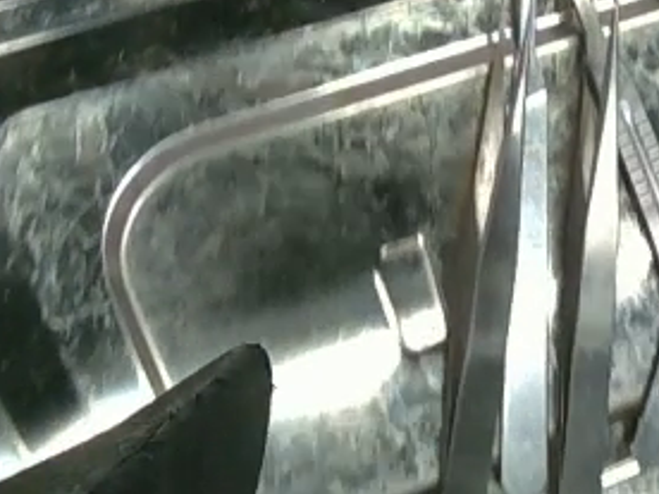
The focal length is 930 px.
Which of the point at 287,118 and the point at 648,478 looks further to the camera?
the point at 648,478

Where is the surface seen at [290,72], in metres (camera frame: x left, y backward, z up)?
(0.007, -0.192, 0.035)

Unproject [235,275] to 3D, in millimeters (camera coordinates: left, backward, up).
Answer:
(18, -200, -6)

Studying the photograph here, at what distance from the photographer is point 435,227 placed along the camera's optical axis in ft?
0.66

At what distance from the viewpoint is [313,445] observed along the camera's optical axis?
209 mm

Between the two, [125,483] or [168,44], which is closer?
[125,483]

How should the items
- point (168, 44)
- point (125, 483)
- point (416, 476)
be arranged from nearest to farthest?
1. point (125, 483)
2. point (168, 44)
3. point (416, 476)

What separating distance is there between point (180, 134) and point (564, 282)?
0.291 feet

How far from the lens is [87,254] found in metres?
0.20

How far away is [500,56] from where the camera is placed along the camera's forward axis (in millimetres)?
195

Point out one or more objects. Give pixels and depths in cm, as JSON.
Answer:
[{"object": "tray", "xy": [218, 99], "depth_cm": 19.2}]

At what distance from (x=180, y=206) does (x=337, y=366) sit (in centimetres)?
4.7

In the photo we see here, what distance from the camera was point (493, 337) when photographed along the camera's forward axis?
8.15 inches

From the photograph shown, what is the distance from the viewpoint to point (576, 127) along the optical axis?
7.85 inches

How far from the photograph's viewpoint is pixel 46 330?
199mm

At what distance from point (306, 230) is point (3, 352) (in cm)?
6.3

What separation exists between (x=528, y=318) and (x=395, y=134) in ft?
0.17

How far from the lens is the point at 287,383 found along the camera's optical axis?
8.09 inches
